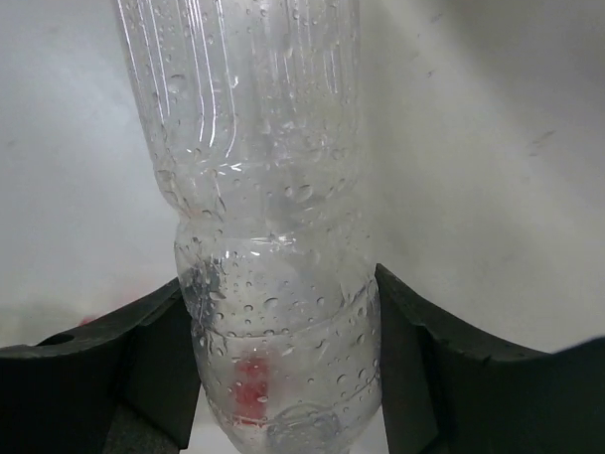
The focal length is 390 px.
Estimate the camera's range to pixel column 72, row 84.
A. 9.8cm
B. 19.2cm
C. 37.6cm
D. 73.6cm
B
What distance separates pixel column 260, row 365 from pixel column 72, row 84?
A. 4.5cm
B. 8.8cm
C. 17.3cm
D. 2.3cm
C
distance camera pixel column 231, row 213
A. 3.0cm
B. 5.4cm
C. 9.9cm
C
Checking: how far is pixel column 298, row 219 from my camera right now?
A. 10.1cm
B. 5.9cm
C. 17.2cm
A
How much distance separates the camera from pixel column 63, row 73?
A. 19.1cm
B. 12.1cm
A
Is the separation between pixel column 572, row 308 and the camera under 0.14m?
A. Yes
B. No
B
